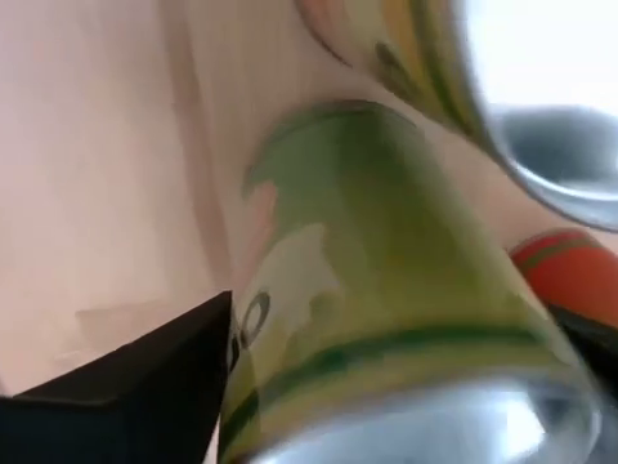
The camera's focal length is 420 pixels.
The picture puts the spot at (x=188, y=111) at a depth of 0.179 metres.
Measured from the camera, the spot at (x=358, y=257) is 0.079 metres away.
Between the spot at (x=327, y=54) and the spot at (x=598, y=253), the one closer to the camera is the spot at (x=327, y=54).
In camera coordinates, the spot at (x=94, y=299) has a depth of 0.218 metres.
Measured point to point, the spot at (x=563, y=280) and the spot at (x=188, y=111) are 0.169 metres apart.
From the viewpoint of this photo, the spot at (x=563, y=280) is 0.161 metres away.
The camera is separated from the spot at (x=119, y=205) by 0.195 metres.
